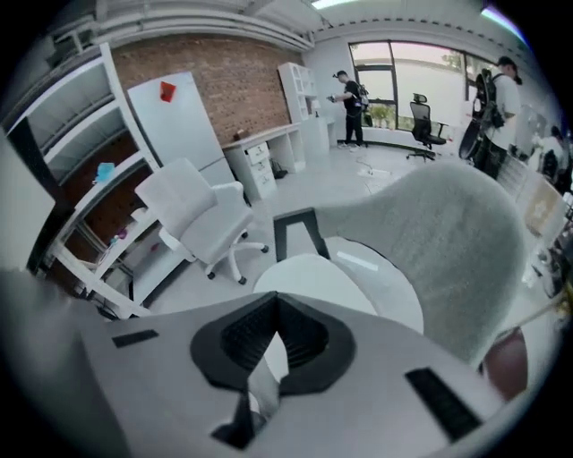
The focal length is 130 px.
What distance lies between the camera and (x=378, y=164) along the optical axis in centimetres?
171.0

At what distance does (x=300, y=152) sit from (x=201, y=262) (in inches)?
82.41

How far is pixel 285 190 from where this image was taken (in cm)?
169.4

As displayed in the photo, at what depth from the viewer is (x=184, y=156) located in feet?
2.726

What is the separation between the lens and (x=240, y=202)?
0.937m

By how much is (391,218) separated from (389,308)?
71.3 cm

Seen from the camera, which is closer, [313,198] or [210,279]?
[210,279]

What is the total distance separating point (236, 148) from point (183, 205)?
2.886 feet

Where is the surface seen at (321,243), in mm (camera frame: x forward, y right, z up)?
(415, 131, -44)

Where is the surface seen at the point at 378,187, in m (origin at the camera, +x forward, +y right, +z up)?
(1.313, 1.122, 0.491)

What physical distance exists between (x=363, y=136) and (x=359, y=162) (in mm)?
1341

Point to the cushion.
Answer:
(337,279)

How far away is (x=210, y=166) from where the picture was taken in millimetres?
1024

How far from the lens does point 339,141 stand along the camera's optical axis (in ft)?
9.095

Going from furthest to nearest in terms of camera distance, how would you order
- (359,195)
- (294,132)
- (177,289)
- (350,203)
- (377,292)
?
(294,132), (359,195), (177,289), (377,292), (350,203)

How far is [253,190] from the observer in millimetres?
1628

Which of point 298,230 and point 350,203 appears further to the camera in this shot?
point 298,230

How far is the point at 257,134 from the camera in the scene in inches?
61.23
